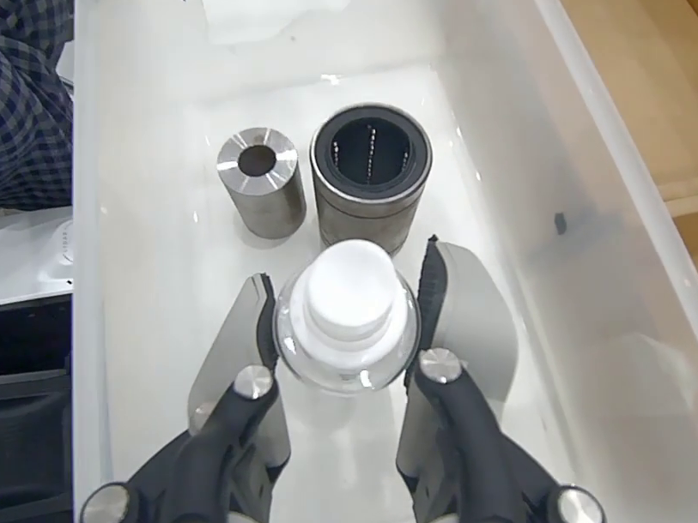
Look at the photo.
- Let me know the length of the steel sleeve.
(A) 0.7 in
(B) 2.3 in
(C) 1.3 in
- B
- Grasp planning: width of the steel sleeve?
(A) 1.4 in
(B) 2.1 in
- A
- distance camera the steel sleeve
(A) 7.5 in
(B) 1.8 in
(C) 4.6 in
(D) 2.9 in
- A
